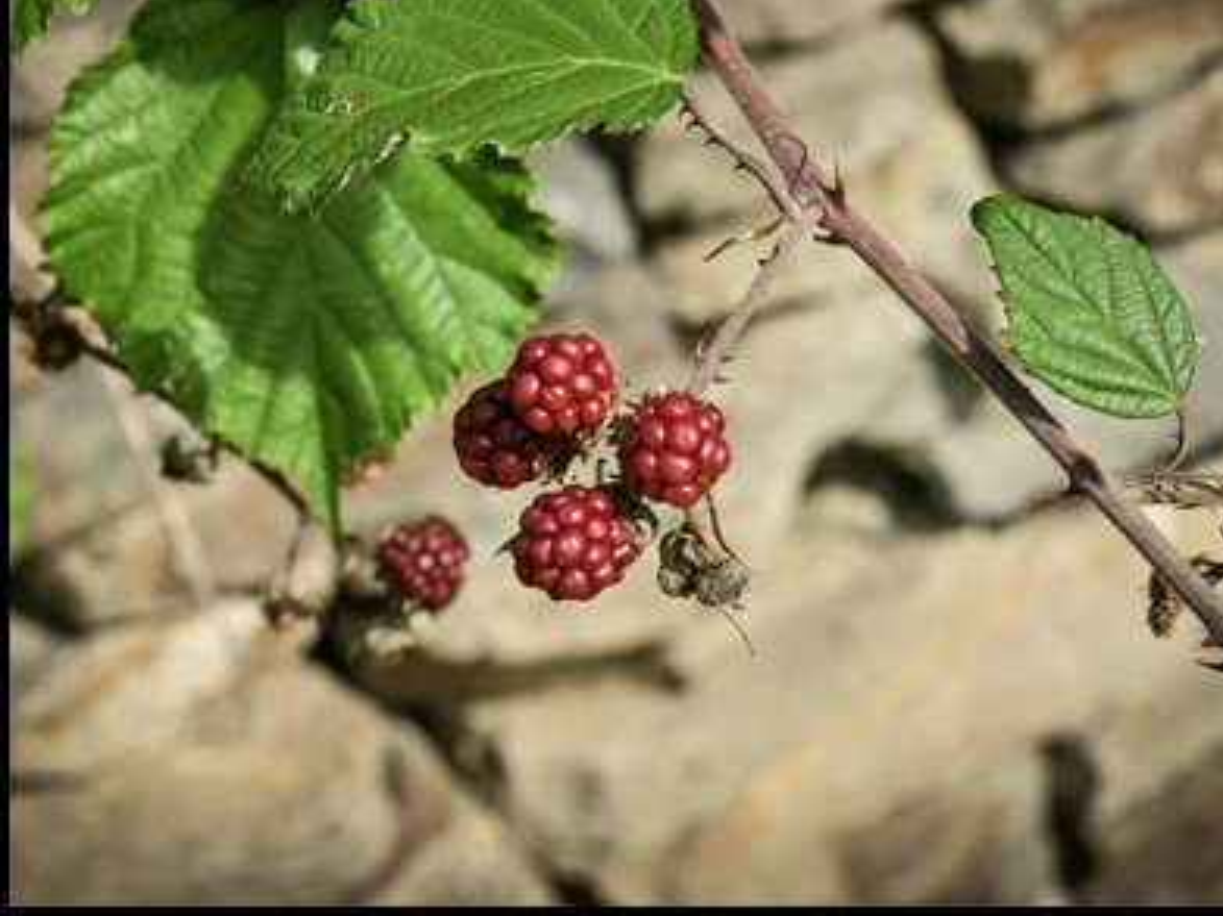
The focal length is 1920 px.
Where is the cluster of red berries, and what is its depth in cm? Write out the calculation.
Pixel: (570, 429)
Edge pixels: (480, 389), (686, 508)
Apparent size = sqrt((686 - 480)**2 + (508 - 389)**2) = 238 px
Actual size ~ 2.9 cm
Distance from the camera = focal length * actual size / apparent size = 1920 * 2.9 / 238 = 23.4 cm
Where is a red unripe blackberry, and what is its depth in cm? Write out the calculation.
Pixel: (573, 545)
Edge pixels: (511, 545), (633, 542)
Apparent size = sqrt((633 - 511)**2 + (545 - 542)**2) = 122 px
Actual size ~ 1.5 cm
Distance from the camera = focal length * actual size / apparent size = 1920 * 1.5 / 122 = 23.6 cm
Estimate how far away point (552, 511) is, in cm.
23.6
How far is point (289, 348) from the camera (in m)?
0.307
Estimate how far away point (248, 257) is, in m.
0.303
